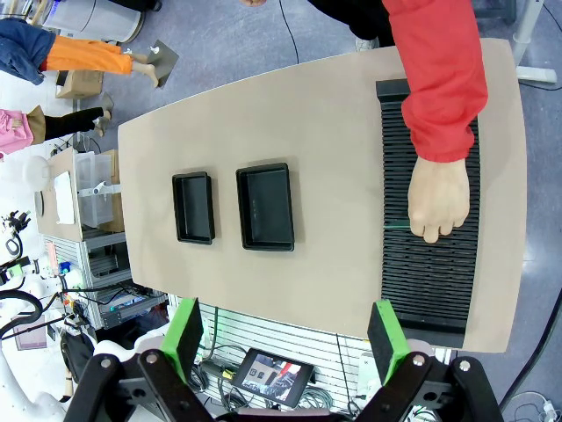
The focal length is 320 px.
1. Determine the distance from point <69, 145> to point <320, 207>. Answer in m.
Point <69, 145> and point <320, 207> are 3.536 m apart.
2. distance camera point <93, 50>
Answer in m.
The distance between the lens and point <93, 50> is 1.657 m.
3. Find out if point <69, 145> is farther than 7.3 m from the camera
no
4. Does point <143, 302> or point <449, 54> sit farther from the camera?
Of point <143, 302> and point <449, 54>, the camera is farther from point <143, 302>.
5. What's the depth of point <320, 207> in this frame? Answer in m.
Measured from the camera, point <320, 207> is 0.655 m away.
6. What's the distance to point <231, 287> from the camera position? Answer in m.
Looking through the camera, point <231, 287> is about 0.827 m away.
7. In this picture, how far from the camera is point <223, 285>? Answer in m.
Point <223, 285> has a depth from the camera of 0.841 m.
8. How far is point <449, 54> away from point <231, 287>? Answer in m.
Point <449, 54> and point <231, 287> sit about 0.732 m from each other.
